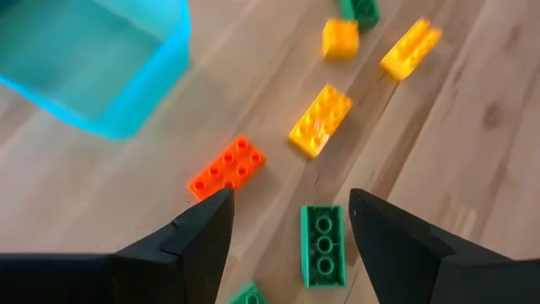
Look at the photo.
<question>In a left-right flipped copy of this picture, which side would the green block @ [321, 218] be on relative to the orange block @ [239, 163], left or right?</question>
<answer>left</answer>
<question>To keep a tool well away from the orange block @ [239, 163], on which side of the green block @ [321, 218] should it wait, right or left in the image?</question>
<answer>right</answer>
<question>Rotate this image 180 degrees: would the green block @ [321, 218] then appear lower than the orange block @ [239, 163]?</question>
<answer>no</answer>
